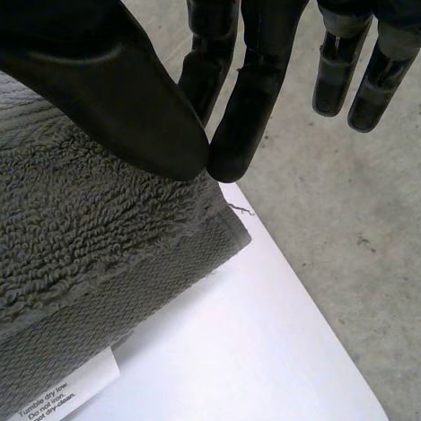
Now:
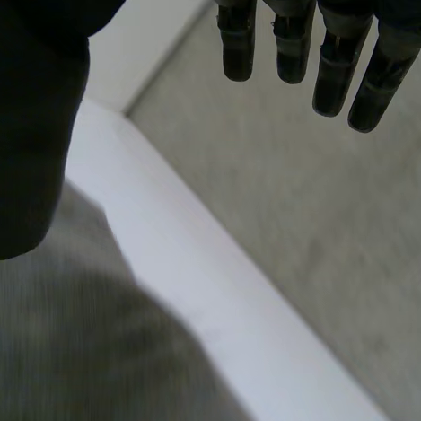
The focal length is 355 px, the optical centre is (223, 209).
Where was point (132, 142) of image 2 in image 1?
out of view
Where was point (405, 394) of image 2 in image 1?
[279, 191]
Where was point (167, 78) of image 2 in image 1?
out of view
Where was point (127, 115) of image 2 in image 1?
out of view
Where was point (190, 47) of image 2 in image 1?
out of view
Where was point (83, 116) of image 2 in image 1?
out of view
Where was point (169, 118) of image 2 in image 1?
out of view
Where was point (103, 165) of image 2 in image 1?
out of view
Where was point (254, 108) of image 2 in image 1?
out of view
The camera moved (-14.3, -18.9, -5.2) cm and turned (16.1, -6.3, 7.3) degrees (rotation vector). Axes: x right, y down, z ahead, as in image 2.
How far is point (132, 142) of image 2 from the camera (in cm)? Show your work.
Same point in image 1: out of view, so can't triangulate
Estimated depth ≈ 78.0 cm
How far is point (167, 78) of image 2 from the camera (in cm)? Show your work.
Same point in image 1: out of view, so can't triangulate
Estimated depth ≈ 88.3 cm
